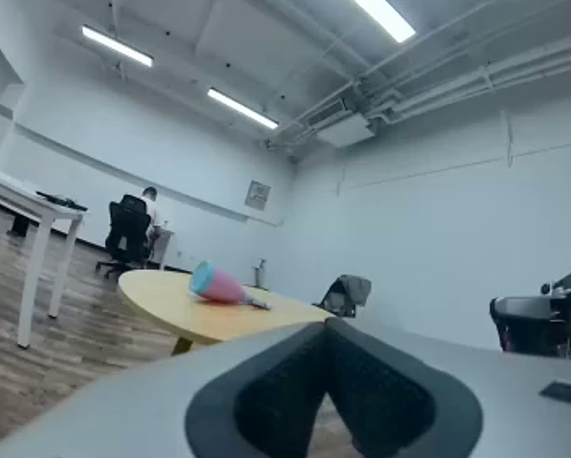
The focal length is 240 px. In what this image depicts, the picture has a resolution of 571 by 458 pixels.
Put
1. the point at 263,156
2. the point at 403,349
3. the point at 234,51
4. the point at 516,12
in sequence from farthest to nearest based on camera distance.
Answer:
the point at 263,156
the point at 234,51
the point at 516,12
the point at 403,349

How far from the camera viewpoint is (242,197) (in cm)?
562.6

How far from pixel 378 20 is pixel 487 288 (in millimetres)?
2854

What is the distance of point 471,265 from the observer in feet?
6.91

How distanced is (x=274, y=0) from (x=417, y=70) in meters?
2.15

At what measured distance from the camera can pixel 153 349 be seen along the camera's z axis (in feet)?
5.70

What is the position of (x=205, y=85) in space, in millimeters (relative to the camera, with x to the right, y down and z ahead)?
(-1680, -2772, 4344)

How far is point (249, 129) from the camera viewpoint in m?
5.28

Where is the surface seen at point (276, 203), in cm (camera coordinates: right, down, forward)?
(-22.5, -60.7, 599.4)

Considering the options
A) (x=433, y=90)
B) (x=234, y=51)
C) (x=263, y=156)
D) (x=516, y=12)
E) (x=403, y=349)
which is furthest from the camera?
(x=263, y=156)

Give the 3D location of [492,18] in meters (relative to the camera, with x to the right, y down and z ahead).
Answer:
(2.185, -2.247, 1.480)

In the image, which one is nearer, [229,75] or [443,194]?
[443,194]

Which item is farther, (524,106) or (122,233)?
(122,233)

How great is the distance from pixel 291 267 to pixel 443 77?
439.3 cm

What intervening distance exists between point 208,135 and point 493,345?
233.87 inches

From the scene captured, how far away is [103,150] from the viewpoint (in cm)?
431.9

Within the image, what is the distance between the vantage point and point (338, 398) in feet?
0.34

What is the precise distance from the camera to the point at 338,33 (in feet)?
8.63

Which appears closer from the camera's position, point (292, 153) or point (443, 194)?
point (443, 194)

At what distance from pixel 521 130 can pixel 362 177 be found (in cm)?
249.1

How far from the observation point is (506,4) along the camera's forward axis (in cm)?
123.6

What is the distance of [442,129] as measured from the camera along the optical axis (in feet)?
8.87

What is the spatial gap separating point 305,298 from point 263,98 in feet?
12.75
